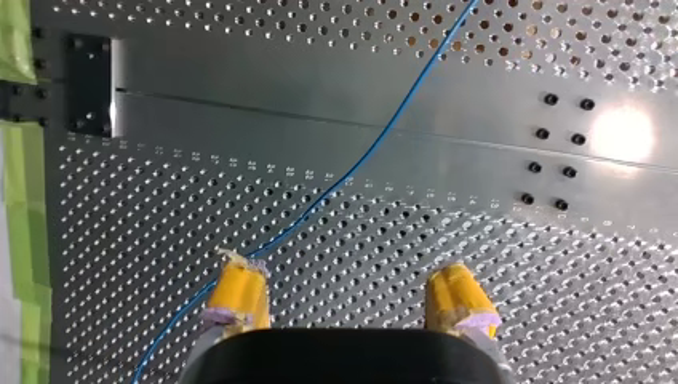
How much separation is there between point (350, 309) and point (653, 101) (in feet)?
1.100

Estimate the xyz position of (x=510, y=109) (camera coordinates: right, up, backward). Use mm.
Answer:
(151, 85, -429)

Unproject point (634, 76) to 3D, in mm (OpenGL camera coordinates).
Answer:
(246, 109, -406)

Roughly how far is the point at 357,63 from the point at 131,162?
0.258 metres

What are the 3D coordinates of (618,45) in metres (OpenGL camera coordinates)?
(0.231, 0.133, -0.402)

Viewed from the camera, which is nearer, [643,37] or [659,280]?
[643,37]

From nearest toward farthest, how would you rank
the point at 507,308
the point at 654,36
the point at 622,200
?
the point at 654,36 < the point at 622,200 < the point at 507,308

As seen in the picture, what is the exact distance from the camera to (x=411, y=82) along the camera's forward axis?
438 mm

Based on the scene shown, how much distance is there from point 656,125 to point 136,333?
22.44 inches

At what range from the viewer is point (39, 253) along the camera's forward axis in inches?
21.90

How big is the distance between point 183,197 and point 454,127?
0.285 metres

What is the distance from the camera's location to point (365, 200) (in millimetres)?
474

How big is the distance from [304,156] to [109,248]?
25.0 cm

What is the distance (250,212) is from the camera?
0.498 meters

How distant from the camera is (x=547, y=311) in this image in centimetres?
47.1

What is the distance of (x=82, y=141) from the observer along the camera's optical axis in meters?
0.511

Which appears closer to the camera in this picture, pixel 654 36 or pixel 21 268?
pixel 654 36

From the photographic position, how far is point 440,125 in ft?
1.453

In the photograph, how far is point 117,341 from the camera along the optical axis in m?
0.569

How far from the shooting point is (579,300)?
461 mm

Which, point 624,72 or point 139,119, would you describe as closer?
point 624,72

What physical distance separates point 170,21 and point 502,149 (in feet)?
1.102

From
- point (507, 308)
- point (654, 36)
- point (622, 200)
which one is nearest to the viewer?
point (654, 36)
